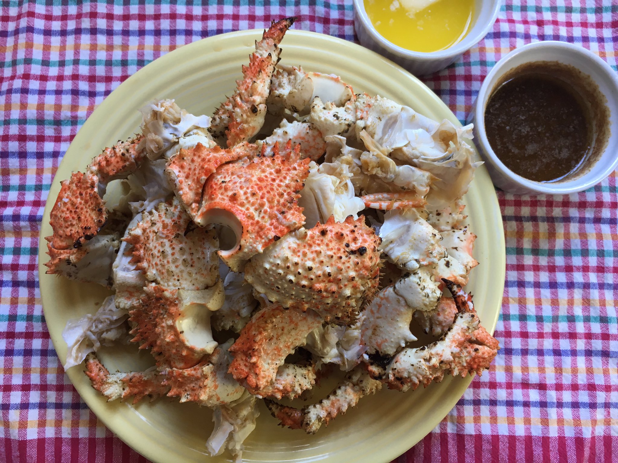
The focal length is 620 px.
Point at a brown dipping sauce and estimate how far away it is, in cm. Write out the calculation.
Pixel: (541, 121)
Endpoints: (540, 61), (544, 180)
Apparent span = √((544 − 540)² + (180 − 61)²) = 119 px
Real span ≈ 7.6 cm
Depth = focal length × real span / apparent span = 620 × 7.6 / 119 = 39.6 cm
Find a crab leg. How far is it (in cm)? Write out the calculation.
Pixel: (251, 89)
Endpoints: (227, 145), (285, 18)
Apparent span = √((285 − 227)² + (145 − 18)²) = 140 px
Real span ≈ 7.3 cm
Depth = focal length × real span / apparent span = 620 × 7.3 / 140 = 32.3 cm
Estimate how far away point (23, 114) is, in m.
0.415
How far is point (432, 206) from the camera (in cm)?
35.0
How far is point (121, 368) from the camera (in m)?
0.354
